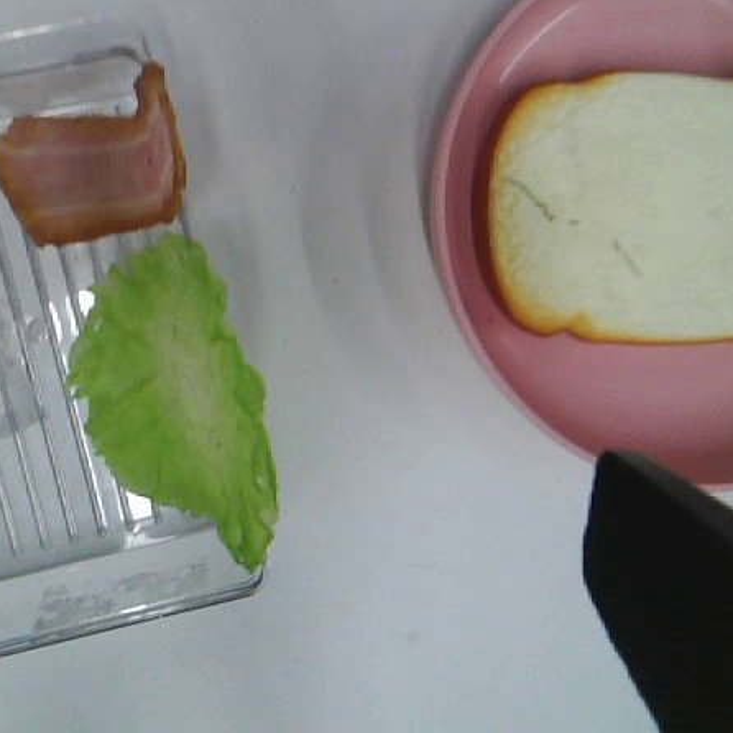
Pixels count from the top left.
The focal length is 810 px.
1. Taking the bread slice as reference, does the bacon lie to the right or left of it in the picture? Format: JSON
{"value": "left"}
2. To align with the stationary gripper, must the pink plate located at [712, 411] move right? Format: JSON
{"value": false}
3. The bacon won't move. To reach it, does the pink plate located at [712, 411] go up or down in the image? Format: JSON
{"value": "up"}
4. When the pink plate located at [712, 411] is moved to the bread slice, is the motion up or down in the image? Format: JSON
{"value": "up"}
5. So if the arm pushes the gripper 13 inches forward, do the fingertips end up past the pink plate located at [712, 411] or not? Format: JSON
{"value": true}
